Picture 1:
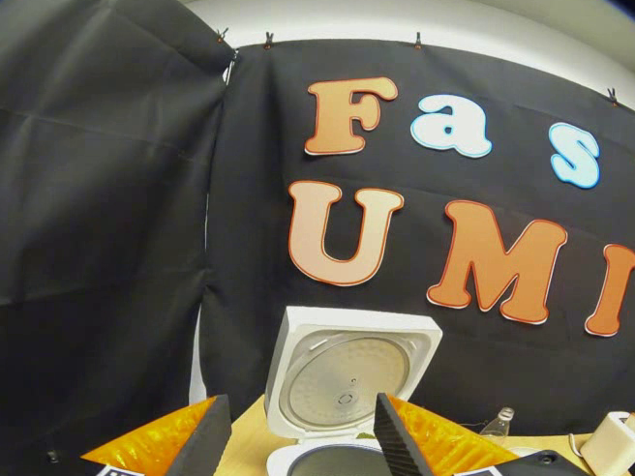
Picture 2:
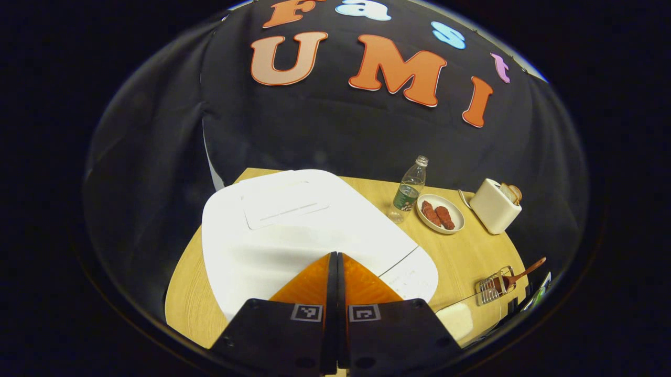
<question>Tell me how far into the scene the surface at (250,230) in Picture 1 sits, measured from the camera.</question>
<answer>Along the camera's viewing axis, the surface at (250,230) in Picture 1 is 101.5 cm out.</answer>
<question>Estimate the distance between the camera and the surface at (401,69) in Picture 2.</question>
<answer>The depth at the surface at (401,69) in Picture 2 is 43.0 cm.</answer>
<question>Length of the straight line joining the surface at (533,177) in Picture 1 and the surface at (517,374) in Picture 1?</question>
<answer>The direct distance between the surface at (533,177) in Picture 1 and the surface at (517,374) in Picture 1 works out to 64.3 cm.</answer>
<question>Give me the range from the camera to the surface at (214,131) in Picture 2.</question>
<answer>Along the camera's viewing axis, the surface at (214,131) in Picture 2 is 67.8 cm out.</answer>
